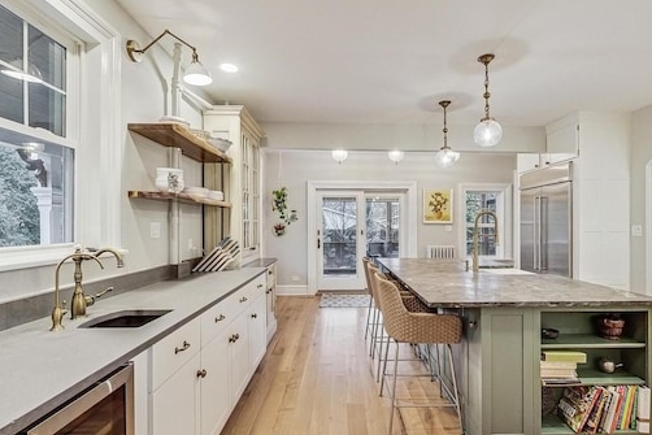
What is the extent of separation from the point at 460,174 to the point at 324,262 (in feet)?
9.71

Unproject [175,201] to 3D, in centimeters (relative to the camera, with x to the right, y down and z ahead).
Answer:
(-110, -11, 282)

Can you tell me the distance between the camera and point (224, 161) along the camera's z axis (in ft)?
10.9

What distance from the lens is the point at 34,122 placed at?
1768 millimetres

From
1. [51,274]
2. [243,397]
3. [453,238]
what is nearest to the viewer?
[51,274]

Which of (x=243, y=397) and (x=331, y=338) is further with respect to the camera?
(x=331, y=338)

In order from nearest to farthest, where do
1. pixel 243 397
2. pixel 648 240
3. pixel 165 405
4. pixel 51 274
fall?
pixel 165 405, pixel 51 274, pixel 243 397, pixel 648 240

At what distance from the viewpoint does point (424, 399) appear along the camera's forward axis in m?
2.61

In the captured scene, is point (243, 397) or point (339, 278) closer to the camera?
point (243, 397)

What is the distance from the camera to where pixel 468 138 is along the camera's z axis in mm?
4512

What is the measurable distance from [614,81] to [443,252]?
12.9 feet

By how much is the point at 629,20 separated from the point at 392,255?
5137 millimetres

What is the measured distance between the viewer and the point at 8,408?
835 millimetres

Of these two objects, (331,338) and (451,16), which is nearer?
(451,16)

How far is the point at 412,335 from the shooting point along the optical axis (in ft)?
7.24

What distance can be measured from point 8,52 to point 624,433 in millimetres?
3478

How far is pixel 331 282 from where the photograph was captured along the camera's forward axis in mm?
6817

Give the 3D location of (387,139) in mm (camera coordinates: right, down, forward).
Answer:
(763, -946, 4526)

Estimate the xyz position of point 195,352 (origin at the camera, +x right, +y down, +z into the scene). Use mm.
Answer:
(-581, 608, 1695)

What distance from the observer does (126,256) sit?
2.23 meters

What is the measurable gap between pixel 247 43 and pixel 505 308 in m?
2.39

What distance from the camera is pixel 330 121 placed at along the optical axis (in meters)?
4.48

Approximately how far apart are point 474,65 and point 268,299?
281cm
